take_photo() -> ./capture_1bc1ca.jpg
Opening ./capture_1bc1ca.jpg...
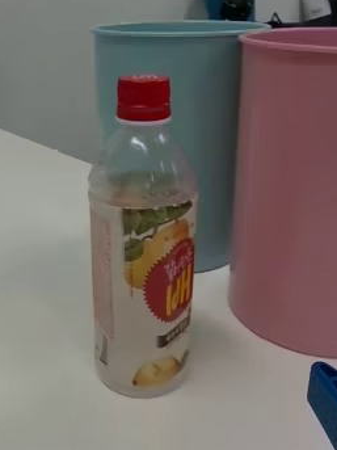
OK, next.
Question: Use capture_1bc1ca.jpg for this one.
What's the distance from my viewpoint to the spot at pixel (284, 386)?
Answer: About 366 mm

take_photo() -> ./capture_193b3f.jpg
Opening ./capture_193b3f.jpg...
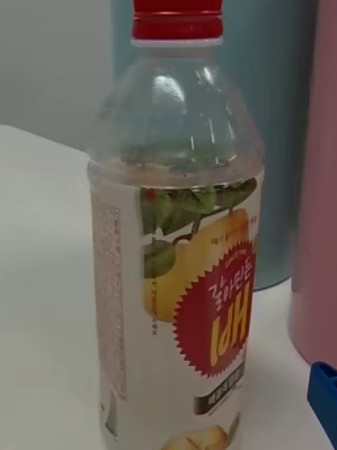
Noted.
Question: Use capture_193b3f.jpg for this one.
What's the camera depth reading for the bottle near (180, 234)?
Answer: About 180 mm

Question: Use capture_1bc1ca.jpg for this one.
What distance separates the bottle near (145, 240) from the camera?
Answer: About 302 mm

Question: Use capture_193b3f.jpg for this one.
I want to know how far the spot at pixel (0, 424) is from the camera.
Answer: About 255 mm

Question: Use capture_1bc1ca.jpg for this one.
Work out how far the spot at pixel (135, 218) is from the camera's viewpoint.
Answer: About 294 mm

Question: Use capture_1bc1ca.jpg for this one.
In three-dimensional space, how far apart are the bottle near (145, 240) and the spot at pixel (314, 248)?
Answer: About 129 mm

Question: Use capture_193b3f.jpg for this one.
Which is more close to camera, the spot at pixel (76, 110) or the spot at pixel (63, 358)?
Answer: The spot at pixel (63, 358)

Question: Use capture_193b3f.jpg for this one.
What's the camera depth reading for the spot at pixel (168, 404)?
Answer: About 208 mm

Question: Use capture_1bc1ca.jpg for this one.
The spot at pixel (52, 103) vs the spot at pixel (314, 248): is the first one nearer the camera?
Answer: No

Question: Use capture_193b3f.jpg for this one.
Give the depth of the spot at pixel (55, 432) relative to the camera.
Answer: About 253 mm

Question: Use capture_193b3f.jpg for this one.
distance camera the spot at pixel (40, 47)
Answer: About 1455 mm

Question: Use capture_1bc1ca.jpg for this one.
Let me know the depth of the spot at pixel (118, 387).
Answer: About 348 mm

